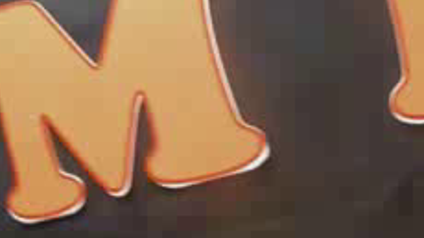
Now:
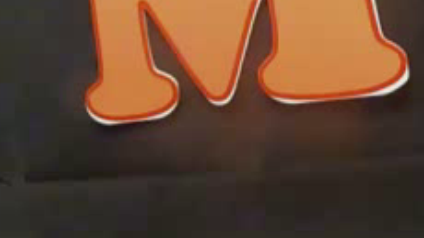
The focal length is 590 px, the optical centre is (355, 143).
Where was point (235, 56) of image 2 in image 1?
[125, 153]
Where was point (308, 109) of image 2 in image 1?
[192, 190]
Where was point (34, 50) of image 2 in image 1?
out of view
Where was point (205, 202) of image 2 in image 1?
out of view
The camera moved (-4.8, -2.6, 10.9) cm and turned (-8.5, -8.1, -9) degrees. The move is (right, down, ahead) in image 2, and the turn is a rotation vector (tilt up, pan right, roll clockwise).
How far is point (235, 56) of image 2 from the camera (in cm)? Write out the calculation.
Same point in image 1: (125, 153)
Lens distortion: too large to triangulate
Estimated depth ~ 56.7 cm
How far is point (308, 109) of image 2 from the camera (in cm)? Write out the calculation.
Same point in image 1: (192, 190)
Lens distortion: too large to triangulate
Estimated depth ~ 58.6 cm
